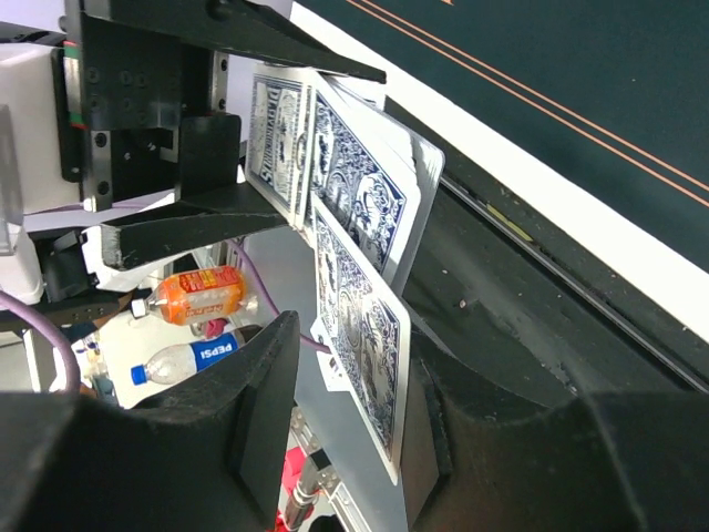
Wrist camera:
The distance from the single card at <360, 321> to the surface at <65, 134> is 13.6 cm.
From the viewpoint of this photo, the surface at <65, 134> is 16.9 cm away.
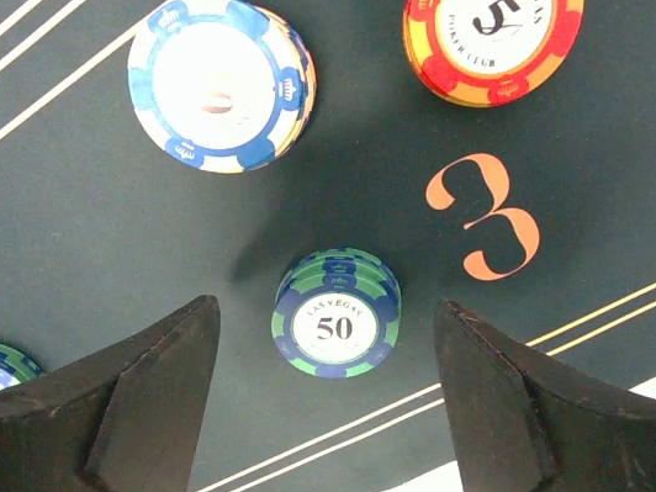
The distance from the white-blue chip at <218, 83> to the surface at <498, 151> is 8.1 cm.
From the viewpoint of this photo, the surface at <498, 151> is 14.0 cm away.
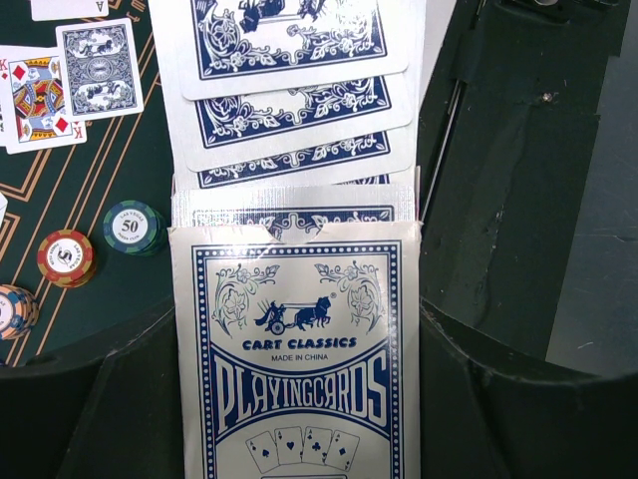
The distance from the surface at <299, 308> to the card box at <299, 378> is 1.8 cm.
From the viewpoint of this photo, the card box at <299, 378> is 10.2 cm away.
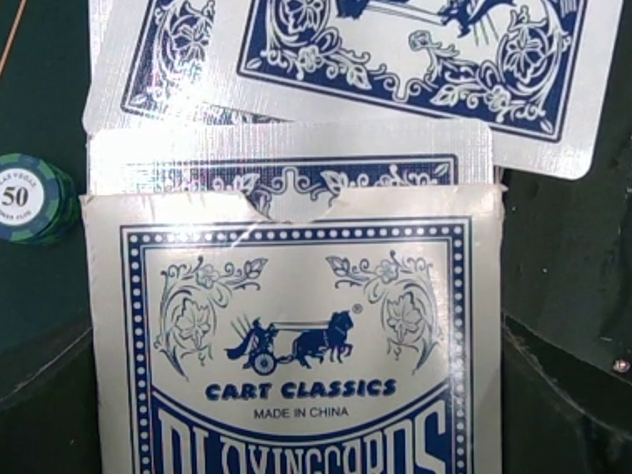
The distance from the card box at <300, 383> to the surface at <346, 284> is 1.7 cm.
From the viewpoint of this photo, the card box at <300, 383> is 10.4 cm away.
